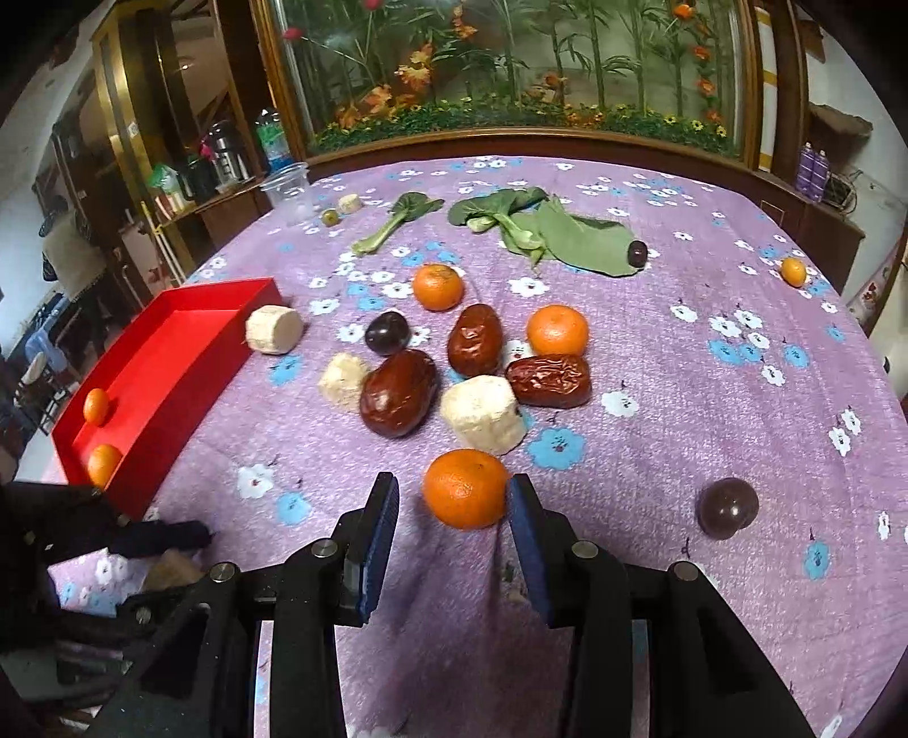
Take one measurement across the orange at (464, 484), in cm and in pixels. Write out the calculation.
Physical size ~ 3.1 cm
Opposite edges: (460, 529), (469, 449)
Apparent size = sqrt((469 - 460)**2 + (529 - 449)**2) = 81 px
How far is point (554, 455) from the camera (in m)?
0.15
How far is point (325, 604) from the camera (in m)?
0.06
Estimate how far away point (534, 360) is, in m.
0.16
